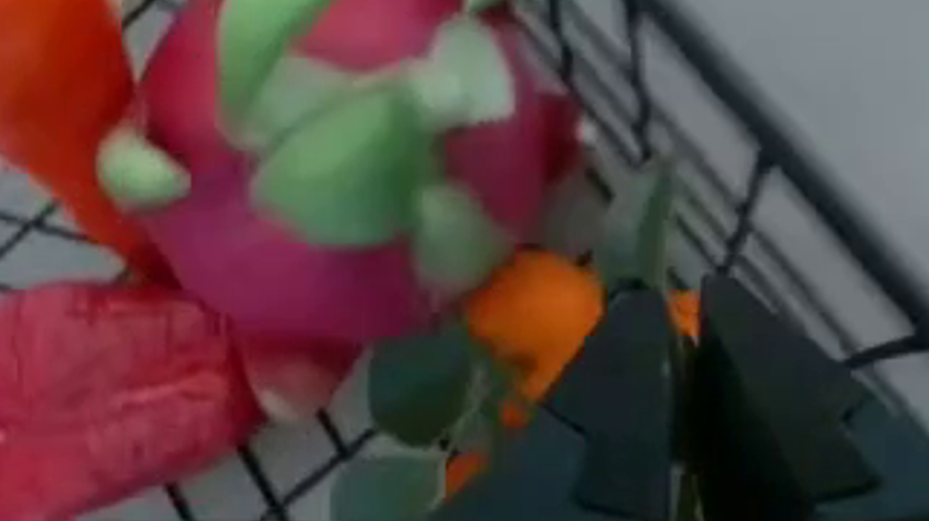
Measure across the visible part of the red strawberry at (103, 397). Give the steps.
Actual size: about 5.1 cm
Opposite edges: (70, 281), (131, 495)
Size in pixels = sqrt((131 - 70)^2 + (495 - 281)^2) = 223 px
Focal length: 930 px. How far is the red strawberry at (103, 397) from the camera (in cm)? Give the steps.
Depth = focal length * actual size / size in pixels = 930 * 5.1 / 223 = 21.3 cm
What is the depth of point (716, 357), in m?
0.08
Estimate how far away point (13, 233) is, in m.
0.31
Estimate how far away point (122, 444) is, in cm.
21.0
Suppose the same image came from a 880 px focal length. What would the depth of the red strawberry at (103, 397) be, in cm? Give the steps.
Depth = focal length * actual size / size in pixels = 880 * 5.1 / 223 = 20.1 cm
